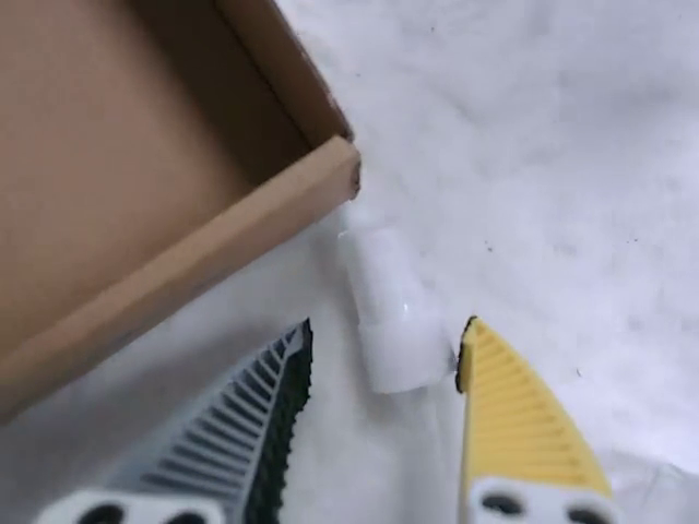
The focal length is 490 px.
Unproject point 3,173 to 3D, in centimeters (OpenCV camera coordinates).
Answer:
(-9.8, -2.6, 13.9)

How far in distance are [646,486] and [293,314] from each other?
112 mm

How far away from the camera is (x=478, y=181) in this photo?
0.146 meters

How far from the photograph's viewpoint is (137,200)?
14.0 cm

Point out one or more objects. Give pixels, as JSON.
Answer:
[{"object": "cardboard box", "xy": [206, 247]}]

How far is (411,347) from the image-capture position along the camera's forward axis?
12.4 cm

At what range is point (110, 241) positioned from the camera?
0.455ft

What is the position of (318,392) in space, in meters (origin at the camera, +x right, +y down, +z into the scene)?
(-0.009, 0.036, 0.138)

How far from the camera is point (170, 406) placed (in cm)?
13.7

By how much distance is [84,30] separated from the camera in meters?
0.144

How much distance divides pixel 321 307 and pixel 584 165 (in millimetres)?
89

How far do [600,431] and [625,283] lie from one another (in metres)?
0.044

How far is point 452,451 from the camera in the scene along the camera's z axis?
13.8 cm

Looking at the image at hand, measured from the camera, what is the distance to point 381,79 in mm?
147

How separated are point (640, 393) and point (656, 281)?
33 mm
